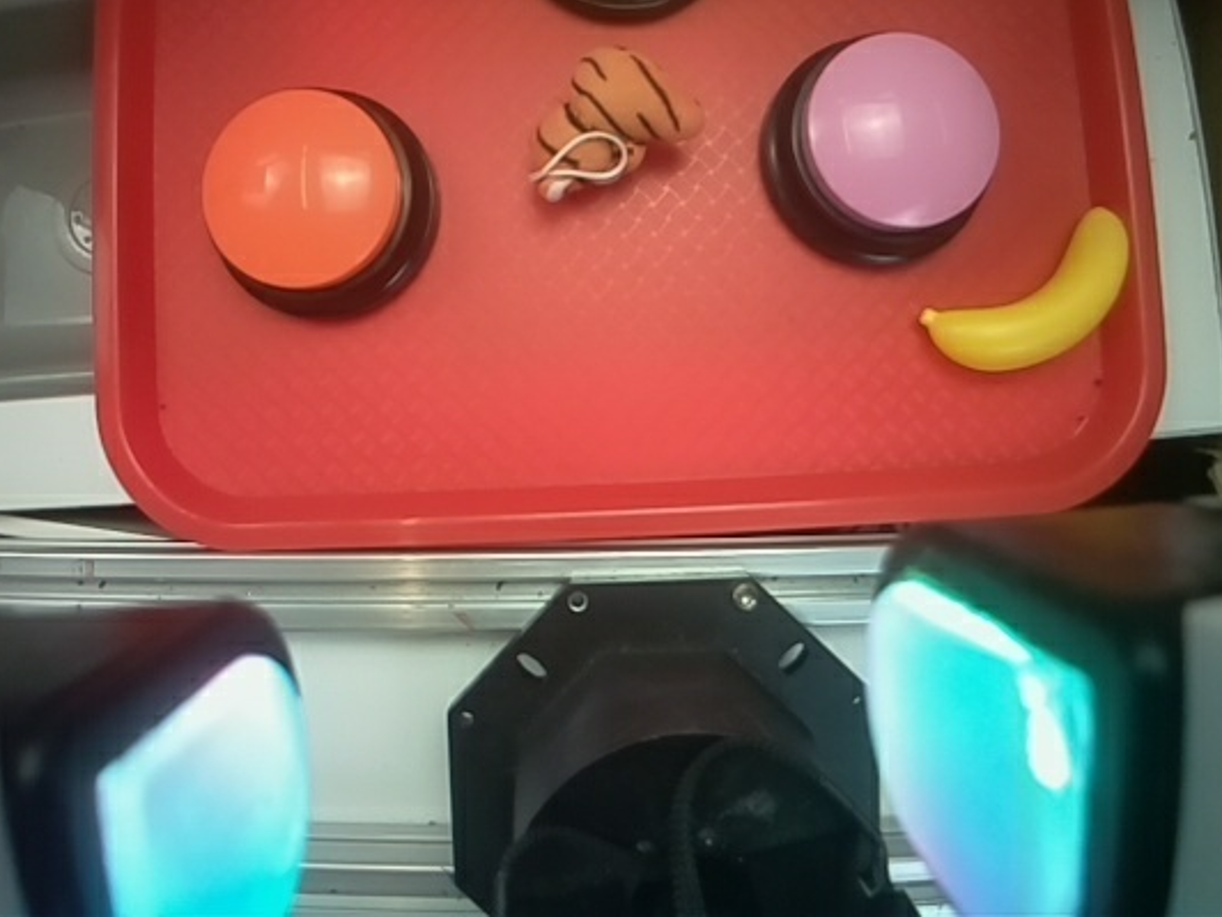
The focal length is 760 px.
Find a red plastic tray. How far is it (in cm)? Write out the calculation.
Position in the image: (586, 437)
Opposite edges: (97, 182), (1147, 182)
Size in pixels = 1147 - 97 = 1050 px
Actual size: about 41.1 cm
Depth = focal length * actual size / size in pixels = 760 * 41.1 / 1050 = 29.7 cm
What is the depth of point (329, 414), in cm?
28.8
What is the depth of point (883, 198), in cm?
26.2
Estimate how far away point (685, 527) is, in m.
0.279
